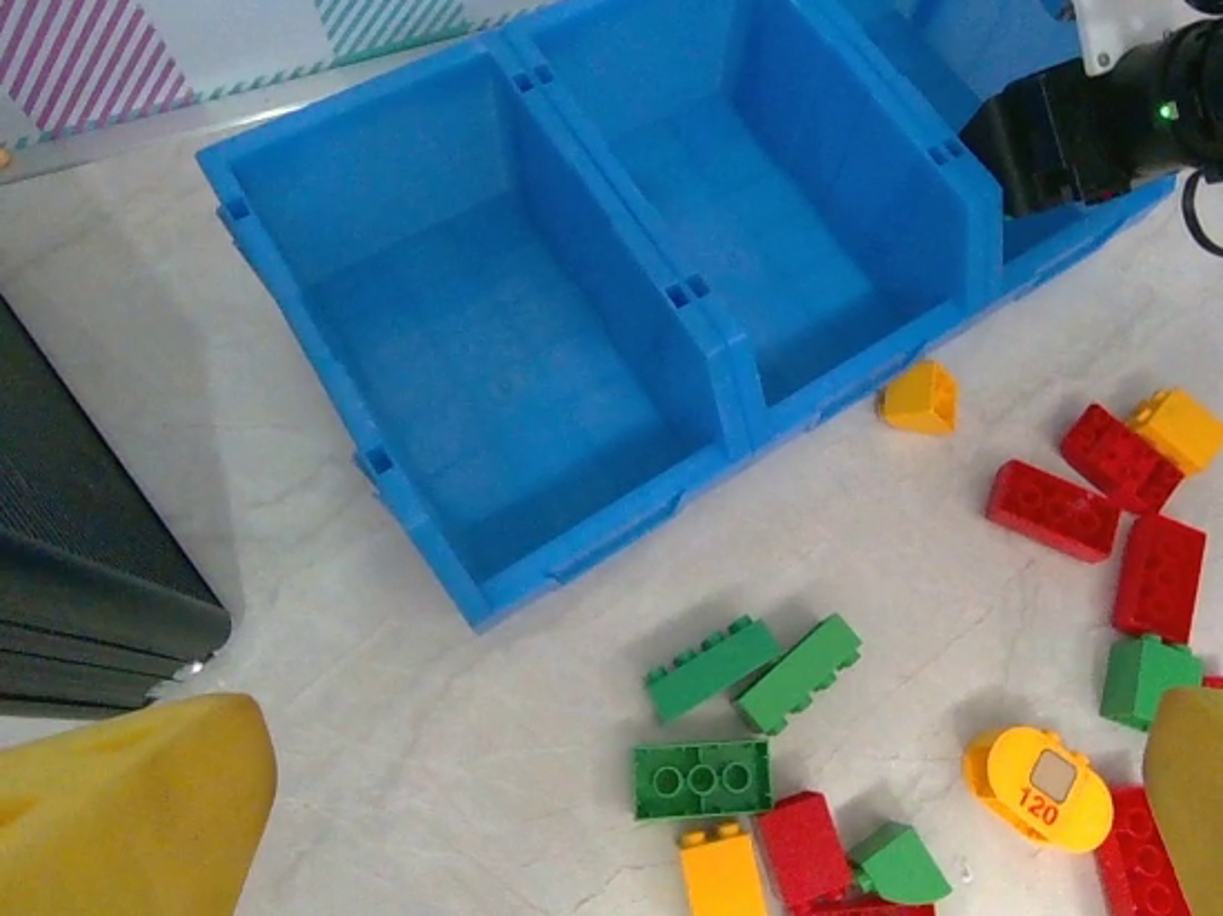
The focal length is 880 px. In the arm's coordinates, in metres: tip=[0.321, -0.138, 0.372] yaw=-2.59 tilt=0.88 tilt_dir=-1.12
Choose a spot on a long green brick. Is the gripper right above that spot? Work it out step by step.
Long green brick: pixel (703, 672)
Going straight down, the gripper lands at: (618, 783)
Error right in the picture ~ 0.037 m
Error up in the picture ~ 0.047 m
Picture right, in the arm's axes = (cos(yaw), sin(yaw)) = (cos(-2.59), sin(-2.59)) = (-0.852, -0.524)
Picture up, in the arm's axes = (-sin(yaw), cos(yaw)) = (0.524, -0.852)
Move = error right * picture right + error up * picture up = 0.037 * (-0.852, -0.524) + 0.047 * (0.524, -0.852) = (-0.007, -0.059) m
New position = tip + move = (0.321, -0.138) + (-0.007, -0.059) = (0.314, -0.197) m
Length of the move = sqrt((-0.007)**2 + (-0.059)**2) = 0.059 m
Lined up (within 0.02 m)? 0.059 >= 0.02, so no
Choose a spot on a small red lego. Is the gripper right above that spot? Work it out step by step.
Small red lego: pixel (1164, 559)
Going straight down, the gripper lands at: (618, 783)
Error right in the picture ~ 0.285 m
Error up in the picture ~ 0.106 m
Picture right, in the arm's axes = (cos(yaw), sin(yaw)) = (cos(-2.59), sin(-2.59)) = (-0.852, -0.524)
Picture up, in the arm's axes = (-sin(yaw), cos(yaw)) = (0.524, -0.852)
Move = error right * picture right + error up * picture up = 0.285 * (-0.852, -0.524) + 0.106 * (0.524, -0.852) = (-0.187, -0.240) m
New position = tip + move = (0.321, -0.138) + (-0.187, -0.240) = (0.134, -0.378) m
Length of the move = sqrt((-0.187)**2 + (-0.240)**2) = 0.304 m
Lined up (within 0.02 m)? 0.304 >= 0.02, so no
